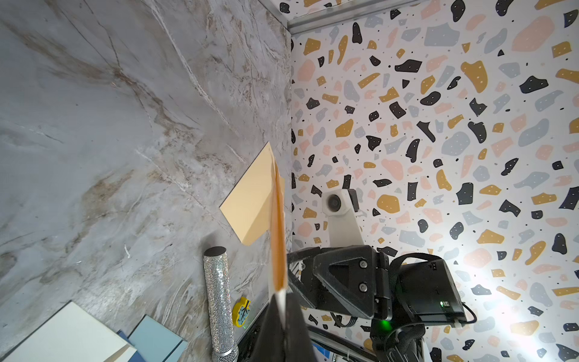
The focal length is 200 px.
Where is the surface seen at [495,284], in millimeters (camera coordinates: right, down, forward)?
(571, 242, 550)

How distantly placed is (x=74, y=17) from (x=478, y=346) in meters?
1.053

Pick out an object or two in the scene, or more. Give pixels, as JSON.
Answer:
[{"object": "envelope", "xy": [276, 244]}]

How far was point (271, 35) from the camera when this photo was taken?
0.483 m

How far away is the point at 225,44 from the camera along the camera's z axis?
1.175 feet

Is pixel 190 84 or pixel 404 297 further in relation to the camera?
pixel 190 84

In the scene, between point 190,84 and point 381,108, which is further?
point 381,108

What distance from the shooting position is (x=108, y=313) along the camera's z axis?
237 millimetres

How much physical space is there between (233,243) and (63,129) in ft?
0.995

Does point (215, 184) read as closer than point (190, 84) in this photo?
No

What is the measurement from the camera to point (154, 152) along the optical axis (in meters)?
0.267

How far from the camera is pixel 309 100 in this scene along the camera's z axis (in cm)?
64.2

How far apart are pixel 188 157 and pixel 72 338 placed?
0.228m

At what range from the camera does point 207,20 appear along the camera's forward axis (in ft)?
1.053

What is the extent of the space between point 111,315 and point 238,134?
1.032ft

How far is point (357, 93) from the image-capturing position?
583 millimetres

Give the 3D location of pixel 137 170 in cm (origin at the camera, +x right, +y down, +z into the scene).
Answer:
(-18.4, -2.0, 25.0)

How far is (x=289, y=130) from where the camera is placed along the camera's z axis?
2.008ft
